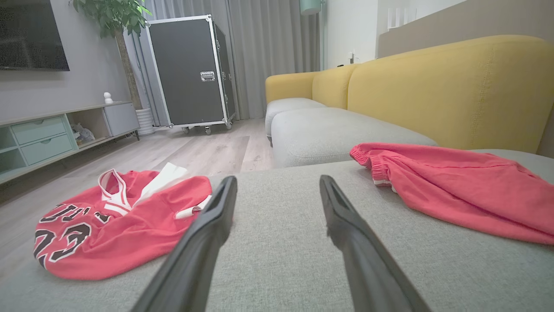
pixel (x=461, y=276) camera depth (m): 0.200
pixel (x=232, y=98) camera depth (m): 3.258
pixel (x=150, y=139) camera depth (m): 2.725
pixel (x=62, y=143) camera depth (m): 1.647
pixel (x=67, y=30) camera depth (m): 2.078
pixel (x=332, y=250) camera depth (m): 0.240
